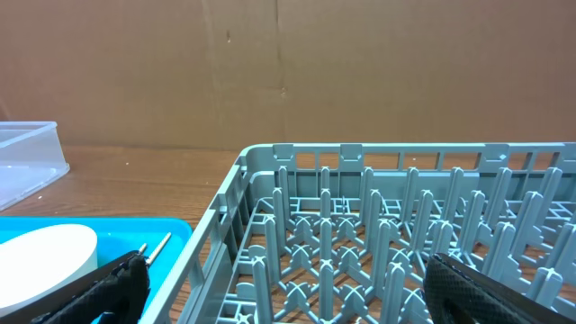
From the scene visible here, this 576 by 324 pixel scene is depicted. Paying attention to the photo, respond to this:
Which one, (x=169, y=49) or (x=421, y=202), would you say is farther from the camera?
(x=169, y=49)

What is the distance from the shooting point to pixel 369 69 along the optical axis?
0.550 m

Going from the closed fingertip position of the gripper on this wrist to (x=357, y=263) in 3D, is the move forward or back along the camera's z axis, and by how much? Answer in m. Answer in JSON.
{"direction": "forward", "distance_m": 0.225}

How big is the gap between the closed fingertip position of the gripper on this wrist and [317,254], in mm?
276

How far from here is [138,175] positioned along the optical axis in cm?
58.8

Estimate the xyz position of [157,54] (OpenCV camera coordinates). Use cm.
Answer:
(-27.2, -22.6, 61.7)

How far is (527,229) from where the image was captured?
0.315 m

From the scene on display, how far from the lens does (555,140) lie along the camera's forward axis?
1.783 feet

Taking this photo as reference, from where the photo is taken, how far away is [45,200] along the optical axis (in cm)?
51.2

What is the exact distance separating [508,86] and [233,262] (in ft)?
1.817

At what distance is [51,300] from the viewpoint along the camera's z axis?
2.45 inches

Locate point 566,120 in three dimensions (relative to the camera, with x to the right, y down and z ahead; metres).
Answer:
(0.510, -0.074, 0.525)

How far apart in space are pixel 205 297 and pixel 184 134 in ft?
1.659

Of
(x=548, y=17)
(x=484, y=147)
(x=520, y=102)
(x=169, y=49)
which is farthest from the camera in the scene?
(x=169, y=49)

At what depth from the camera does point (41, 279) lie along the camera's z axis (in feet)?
0.917

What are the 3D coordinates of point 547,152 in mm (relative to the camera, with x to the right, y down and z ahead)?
(350, -11, 386)

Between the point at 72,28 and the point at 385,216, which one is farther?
the point at 72,28

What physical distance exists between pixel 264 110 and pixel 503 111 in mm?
459

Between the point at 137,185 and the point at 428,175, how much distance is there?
49.9 cm

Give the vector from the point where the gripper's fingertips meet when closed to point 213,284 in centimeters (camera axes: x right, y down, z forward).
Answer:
(-6.6, 7.9, 17.3)

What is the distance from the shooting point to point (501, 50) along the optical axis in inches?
19.59

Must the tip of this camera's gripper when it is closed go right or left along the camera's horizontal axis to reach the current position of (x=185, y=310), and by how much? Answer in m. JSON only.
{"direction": "left", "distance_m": 0.079}

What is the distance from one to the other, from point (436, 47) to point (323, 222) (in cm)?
42.2

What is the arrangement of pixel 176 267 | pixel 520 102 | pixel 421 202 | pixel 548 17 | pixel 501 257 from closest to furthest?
1. pixel 176 267
2. pixel 501 257
3. pixel 421 202
4. pixel 548 17
5. pixel 520 102

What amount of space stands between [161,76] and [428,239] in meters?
0.598

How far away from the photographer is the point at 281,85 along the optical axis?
59.6cm
